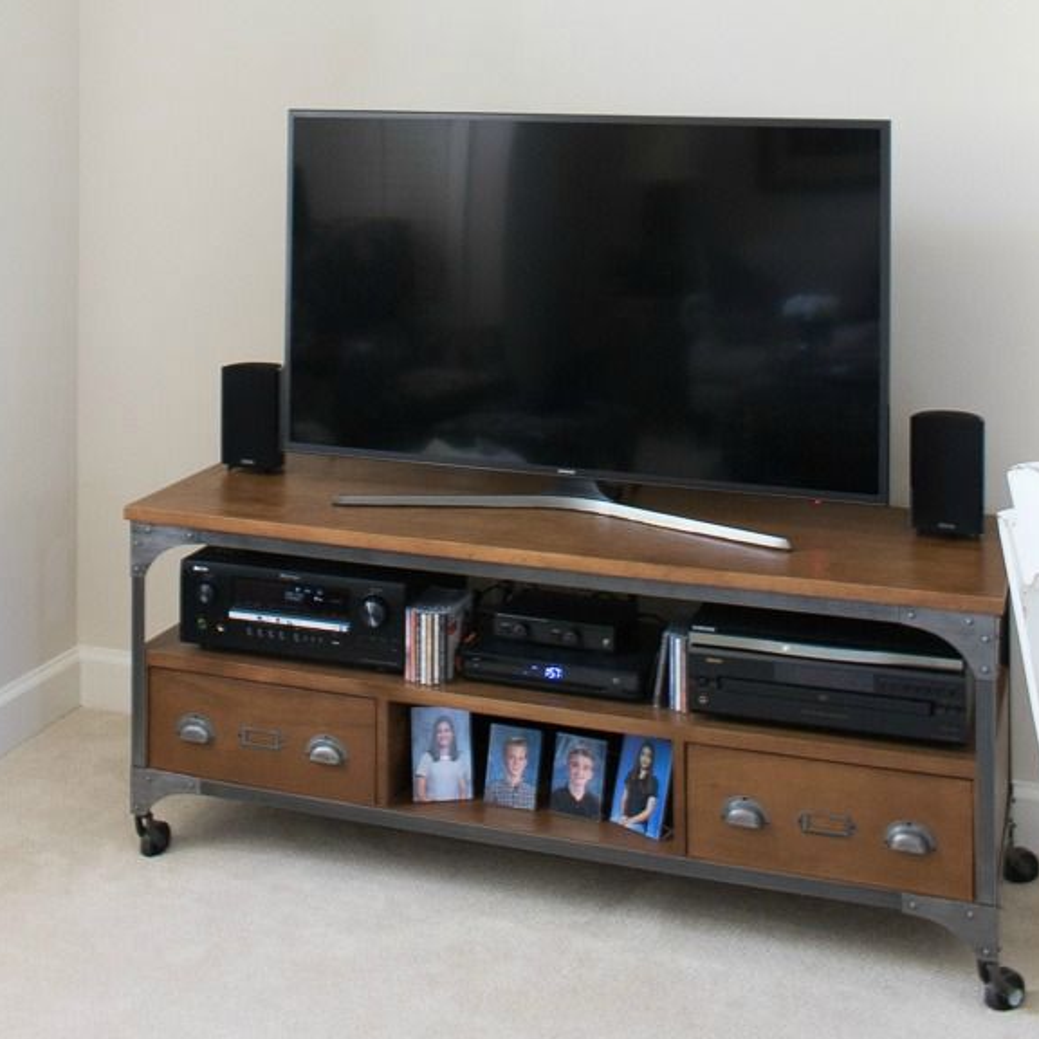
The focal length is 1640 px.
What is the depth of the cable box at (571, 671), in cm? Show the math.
Opposite edges: (459, 669), (656, 672)
Real size: about 34.1 cm
Apparent size = sqrt((656 - 459)^2 + (672 - 669)^2) = 197 px
Distance = focal length * real size / apparent size = 1640 * 34.1 / 197 = 283.9 cm
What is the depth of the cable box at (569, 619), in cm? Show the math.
Opposite edges: (480, 610), (636, 627)
Real size: about 27.5 cm
Apparent size = sqrt((636 - 480)^2 + (627 - 610)^2) = 157 px
Distance = focal length * real size / apparent size = 1640 * 27.5 / 157 = 287.3 cm
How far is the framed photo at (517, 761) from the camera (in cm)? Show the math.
Opposite edges: (516, 725), (508, 809)
Real size: about 14.8 cm
Apparent size = sqrt((516 - 508)^2 + (809 - 725)^2) = 84 px
Distance = focal length * real size / apparent size = 1640 * 14.8 / 84 = 289.0 cm
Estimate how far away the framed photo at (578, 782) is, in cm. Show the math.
Opposite edges: (578, 735), (578, 817)
Real size: about 14.3 cm
Apparent size = 817 - 735 = 82 px
Distance = focal length * real size / apparent size = 1640 * 14.3 / 82 = 286.0 cm
